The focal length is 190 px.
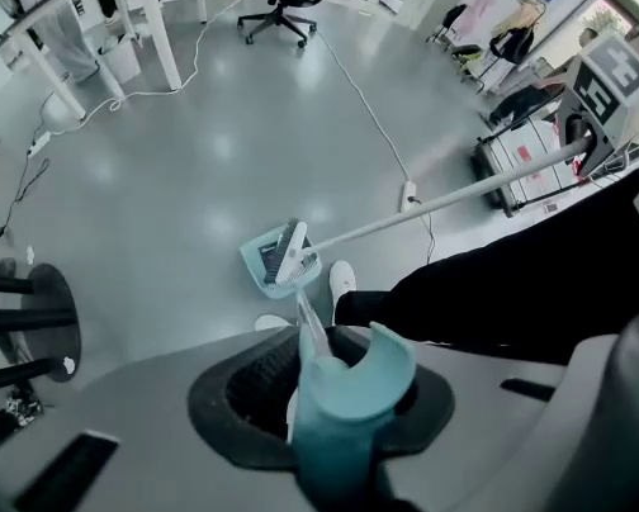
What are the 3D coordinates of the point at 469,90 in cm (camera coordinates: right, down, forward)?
(200.4, -211.7, 158.8)

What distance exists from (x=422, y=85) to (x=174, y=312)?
7.871 ft

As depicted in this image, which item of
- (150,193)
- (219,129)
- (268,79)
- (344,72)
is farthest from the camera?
(344,72)

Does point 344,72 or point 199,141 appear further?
point 344,72

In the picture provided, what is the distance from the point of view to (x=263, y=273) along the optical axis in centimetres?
70.3

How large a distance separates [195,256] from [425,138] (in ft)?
4.93

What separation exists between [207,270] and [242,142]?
59.2 cm

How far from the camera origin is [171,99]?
68.4cm

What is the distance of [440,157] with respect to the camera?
108.1 centimetres

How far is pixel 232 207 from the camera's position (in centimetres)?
71.5

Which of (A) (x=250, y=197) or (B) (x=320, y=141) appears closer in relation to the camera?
(A) (x=250, y=197)

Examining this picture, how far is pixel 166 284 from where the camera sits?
2.010 feet

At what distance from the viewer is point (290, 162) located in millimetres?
804

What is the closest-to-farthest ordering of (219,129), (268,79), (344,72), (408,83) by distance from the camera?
(219,129) < (268,79) < (344,72) < (408,83)

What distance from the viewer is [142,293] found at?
58.0 cm

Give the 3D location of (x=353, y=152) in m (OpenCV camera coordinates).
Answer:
(0.176, -0.532, 0.897)

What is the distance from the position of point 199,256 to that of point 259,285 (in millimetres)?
256

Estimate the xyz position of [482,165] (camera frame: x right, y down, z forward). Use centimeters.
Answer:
(124.8, -66.0, 110.3)

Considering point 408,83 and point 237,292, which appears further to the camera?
point 408,83

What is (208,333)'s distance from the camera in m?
0.63

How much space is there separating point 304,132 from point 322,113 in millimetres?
196

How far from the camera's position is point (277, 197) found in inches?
30.17

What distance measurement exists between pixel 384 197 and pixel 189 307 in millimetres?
985
